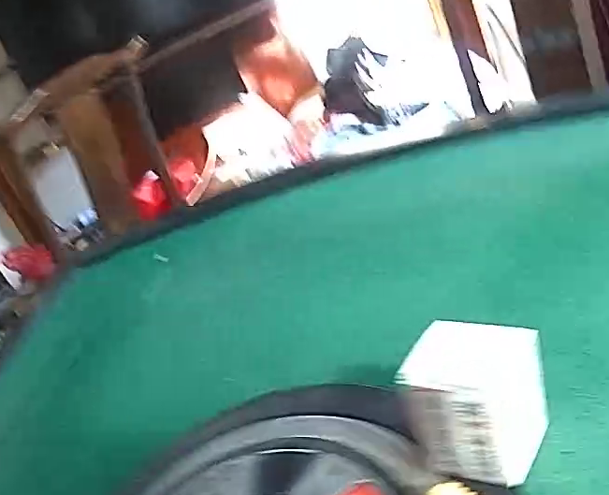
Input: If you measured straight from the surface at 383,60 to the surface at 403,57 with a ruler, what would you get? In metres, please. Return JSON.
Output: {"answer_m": 0.06}
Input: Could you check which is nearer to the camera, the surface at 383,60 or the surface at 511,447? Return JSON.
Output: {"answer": "surface at 511,447"}
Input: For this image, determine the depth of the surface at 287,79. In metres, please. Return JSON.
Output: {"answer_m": 2.17}
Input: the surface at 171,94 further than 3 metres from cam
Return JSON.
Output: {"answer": false}
